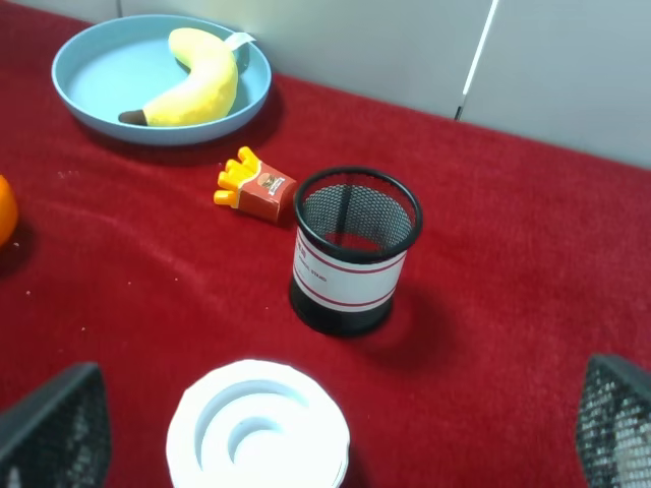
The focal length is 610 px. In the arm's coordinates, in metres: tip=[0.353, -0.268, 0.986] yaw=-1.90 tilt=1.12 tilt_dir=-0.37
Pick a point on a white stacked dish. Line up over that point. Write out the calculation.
White stacked dish: at (258, 430)
Going straight down, the gripper lands: below the image
Error right in the image ≈ -0.025 m
Error up in the image ≈ 0.110 m
Image right, in the arm's axes = (cos(yaw), sin(yaw)) = (cos(-1.90), sin(-1.90)) = (-0.323, -0.946)
Image up, in the arm's axes = (-sin(yaw), cos(yaw)) = (0.946, -0.323)
Move = error right * image right + error up * image up = -0.025 * (-0.323, -0.946) + 0.110 * (0.946, -0.323) = (0.112, -0.012) m
Target = tip + move = (0.353, -0.268) + (0.112, -0.012) = (0.465, -0.280) m
Distance to move = sqrt(0.112^2 + (-0.012)^2) = 0.113 m
Lined up before the move (within 0.02 m)? 0.113 >= 0.02, so no
